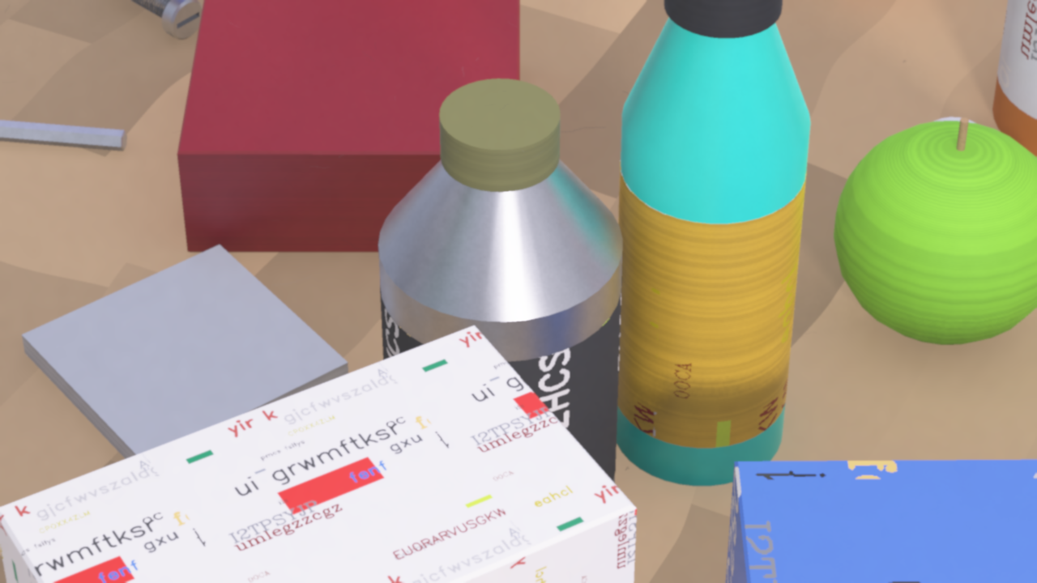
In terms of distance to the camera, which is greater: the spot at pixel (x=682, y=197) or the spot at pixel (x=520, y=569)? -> the spot at pixel (x=682, y=197)
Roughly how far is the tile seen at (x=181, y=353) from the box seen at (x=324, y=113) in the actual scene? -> 91 millimetres
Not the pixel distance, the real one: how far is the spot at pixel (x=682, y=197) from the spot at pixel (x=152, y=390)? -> 179 millimetres
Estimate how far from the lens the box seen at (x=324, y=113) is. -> 797 millimetres
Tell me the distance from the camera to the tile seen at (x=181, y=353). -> 760 millimetres
